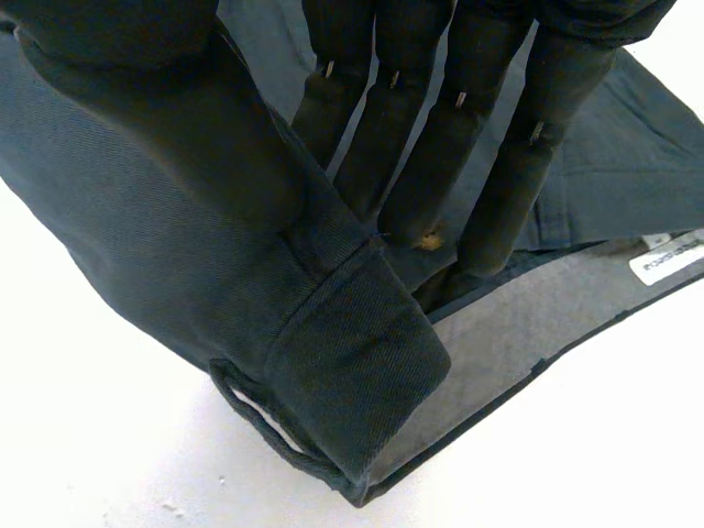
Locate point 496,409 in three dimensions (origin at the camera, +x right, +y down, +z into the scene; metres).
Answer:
(0.066, 0.066, 0.191)

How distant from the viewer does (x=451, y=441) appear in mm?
181

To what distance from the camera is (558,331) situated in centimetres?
21.3

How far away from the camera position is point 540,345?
0.208 metres

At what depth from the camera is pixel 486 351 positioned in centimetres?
20.1

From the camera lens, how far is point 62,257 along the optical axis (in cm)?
17.4

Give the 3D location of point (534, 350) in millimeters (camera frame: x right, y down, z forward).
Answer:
(89, 43, 206)

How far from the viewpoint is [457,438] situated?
18.3cm

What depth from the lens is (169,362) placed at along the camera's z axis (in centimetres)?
16.3

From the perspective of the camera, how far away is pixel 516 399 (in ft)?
0.640

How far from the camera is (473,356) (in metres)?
0.198

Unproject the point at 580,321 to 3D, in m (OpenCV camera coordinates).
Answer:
(0.118, 0.031, 0.218)
